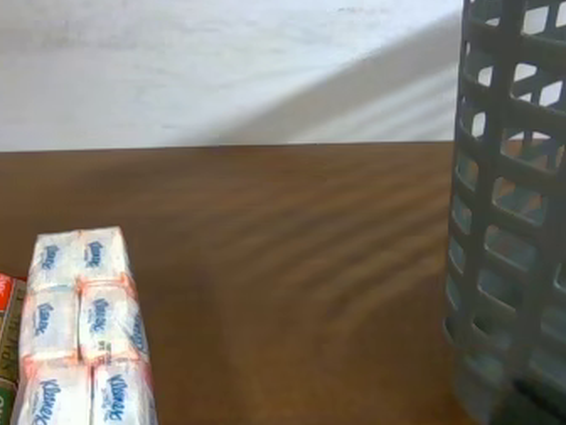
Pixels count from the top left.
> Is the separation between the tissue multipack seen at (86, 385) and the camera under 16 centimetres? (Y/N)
N
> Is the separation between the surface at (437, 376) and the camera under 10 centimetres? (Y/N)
N
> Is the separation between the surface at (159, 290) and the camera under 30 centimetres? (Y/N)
N
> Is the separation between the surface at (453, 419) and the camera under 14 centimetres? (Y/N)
N
